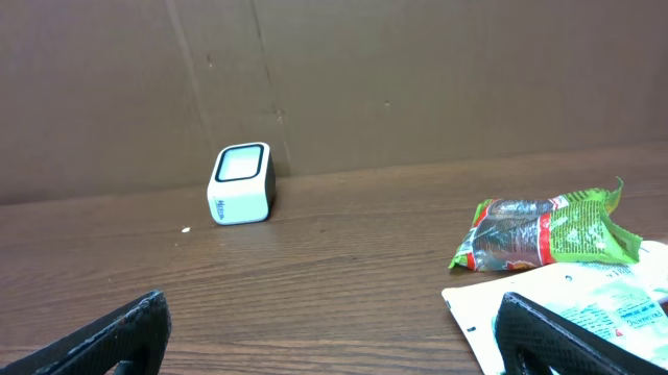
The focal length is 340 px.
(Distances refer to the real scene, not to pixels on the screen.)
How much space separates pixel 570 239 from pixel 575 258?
0.056 feet

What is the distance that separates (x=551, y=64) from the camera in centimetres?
52.5

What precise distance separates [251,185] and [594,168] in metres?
0.52

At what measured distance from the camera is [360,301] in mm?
342

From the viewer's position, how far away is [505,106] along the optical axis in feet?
1.84

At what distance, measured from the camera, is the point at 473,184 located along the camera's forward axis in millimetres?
521

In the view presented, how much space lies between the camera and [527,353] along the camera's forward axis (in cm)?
8.0

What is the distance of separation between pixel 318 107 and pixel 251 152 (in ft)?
0.48

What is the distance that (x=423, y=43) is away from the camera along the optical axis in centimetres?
53.4

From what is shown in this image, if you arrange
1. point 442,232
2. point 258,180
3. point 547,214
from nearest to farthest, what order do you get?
point 547,214, point 442,232, point 258,180

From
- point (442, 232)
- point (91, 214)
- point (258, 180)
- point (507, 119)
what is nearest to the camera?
point (442, 232)

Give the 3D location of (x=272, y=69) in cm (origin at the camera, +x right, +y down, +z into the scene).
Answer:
(-9.9, -20.0, 58.0)

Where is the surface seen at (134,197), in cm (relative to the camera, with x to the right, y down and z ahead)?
(-40.1, 2.4, 68.5)

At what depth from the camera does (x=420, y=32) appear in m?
0.53

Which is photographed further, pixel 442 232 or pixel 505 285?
pixel 442 232

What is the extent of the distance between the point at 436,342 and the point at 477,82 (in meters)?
0.43

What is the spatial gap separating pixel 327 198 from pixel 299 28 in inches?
11.00

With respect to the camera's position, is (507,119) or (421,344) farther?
(507,119)

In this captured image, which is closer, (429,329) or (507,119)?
(429,329)

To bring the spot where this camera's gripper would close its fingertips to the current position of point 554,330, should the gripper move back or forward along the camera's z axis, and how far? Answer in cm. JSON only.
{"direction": "back", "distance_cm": 2.5}

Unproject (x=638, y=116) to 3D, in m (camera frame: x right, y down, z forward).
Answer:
(0.499, -0.113, 0.544)

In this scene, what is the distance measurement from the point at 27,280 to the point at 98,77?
36.8 centimetres

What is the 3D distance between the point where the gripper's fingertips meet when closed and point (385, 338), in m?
0.23

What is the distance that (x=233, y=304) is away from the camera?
364mm

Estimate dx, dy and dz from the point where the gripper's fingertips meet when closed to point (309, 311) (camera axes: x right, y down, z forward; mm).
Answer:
(-21, 92, 244)

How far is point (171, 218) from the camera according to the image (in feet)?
1.89

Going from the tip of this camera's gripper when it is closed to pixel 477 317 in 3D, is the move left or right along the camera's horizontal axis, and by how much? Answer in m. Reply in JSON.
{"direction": "right", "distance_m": 0.120}
